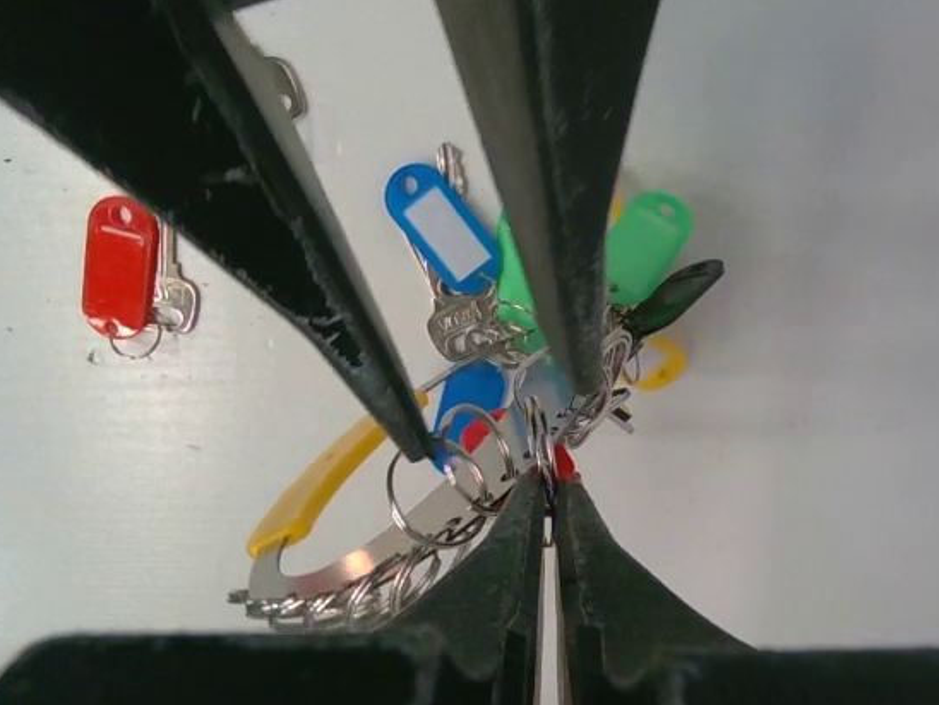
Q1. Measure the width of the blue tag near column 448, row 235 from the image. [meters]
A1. 0.02 meters.

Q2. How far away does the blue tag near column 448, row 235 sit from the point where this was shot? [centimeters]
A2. 25 centimeters.

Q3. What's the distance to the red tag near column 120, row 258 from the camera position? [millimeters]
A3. 248 millimeters.

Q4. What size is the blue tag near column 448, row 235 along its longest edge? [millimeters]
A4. 49 millimeters.

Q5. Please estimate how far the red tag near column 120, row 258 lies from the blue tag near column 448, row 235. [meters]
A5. 0.11 meters.

